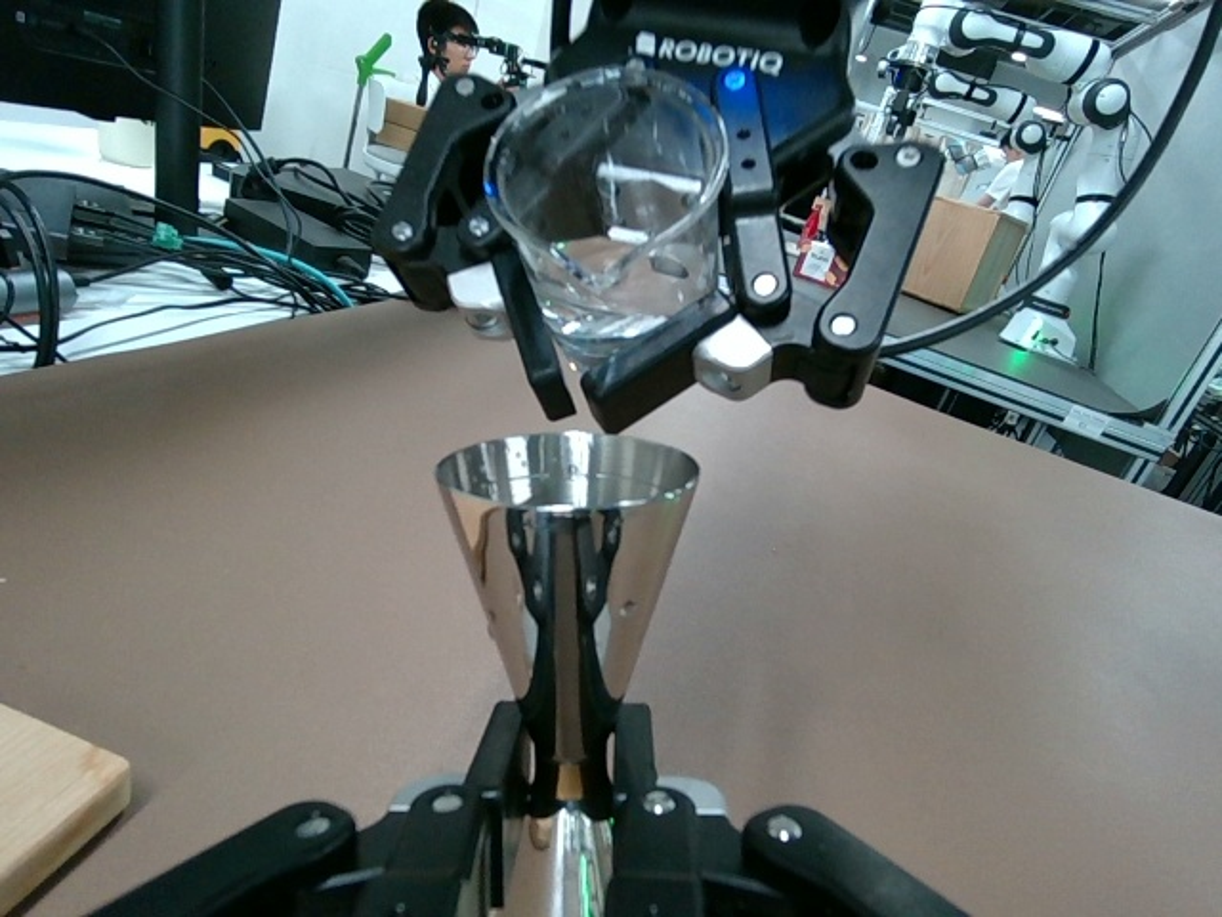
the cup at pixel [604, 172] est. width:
56 mm
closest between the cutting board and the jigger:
The jigger
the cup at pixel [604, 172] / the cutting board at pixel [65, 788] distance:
240 mm
